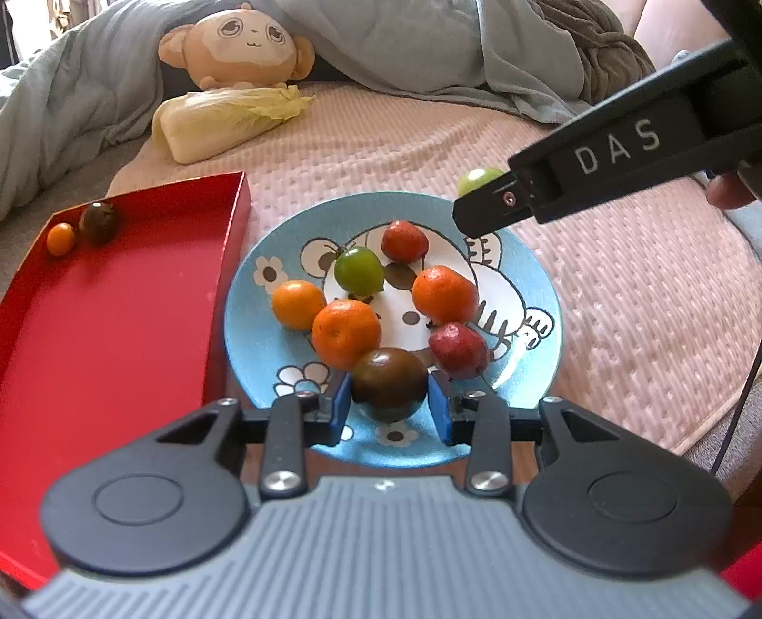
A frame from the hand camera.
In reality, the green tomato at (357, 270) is 1.2 in wide.
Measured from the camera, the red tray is 7.8 in away.
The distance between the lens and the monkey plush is 14.2 in.
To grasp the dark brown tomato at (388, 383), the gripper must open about 1.3 in.
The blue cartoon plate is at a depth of 7.5 in.
